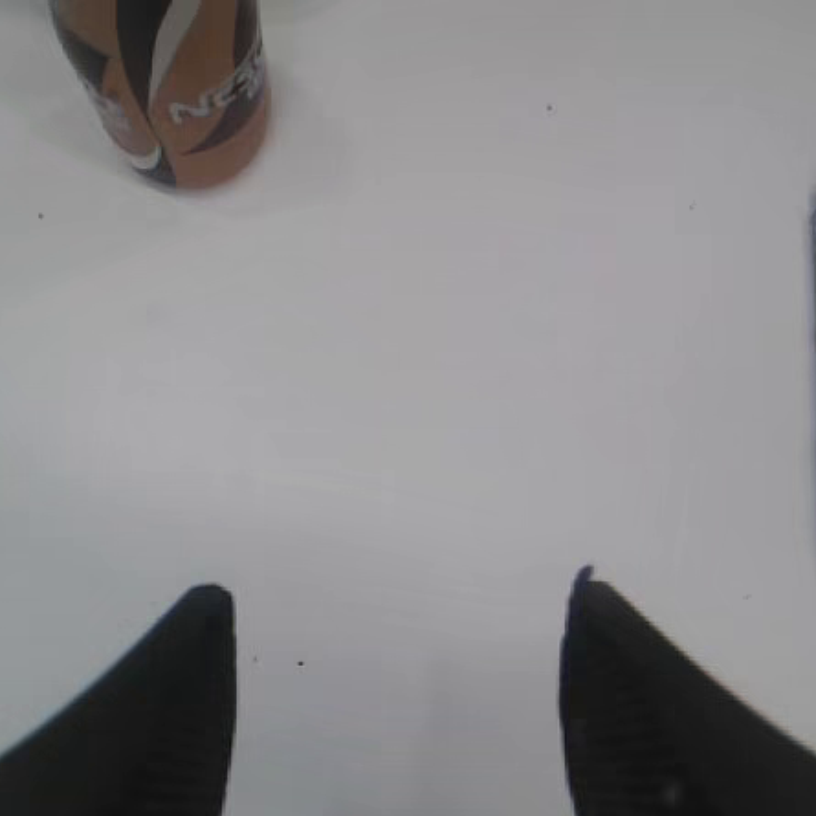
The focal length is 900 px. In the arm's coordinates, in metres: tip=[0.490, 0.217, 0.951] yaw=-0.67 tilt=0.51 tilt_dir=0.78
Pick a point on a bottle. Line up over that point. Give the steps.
Bottle: pixel (171, 72)
Spot straight below the gripper: (354, 580)
Offset right in the image ≈ -0.054 m
Offset up in the image ≈ 0.139 m
Image right, in the arm's axes = (cos(yaw), sin(yaw)) = (cos(-0.67), sin(-0.67)) = (0.784, -0.621)
Image up, in the arm's axes = (-sin(yaw), cos(yaw)) = (0.621, 0.784)
Move = offset right × image right + offset up × image up = -0.054 × (0.784, -0.621) + 0.139 × (0.621, 0.784) = (0.044, 0.143) m
Target = tip + move = (0.490, 0.217) + (0.044, 0.143) = (0.534, 0.360) m
Length of the move = √(0.044² + 0.143²) = 0.150 m
Lined up to begin with (within 0.02 m)? 0.150 ≥ 0.02, so no
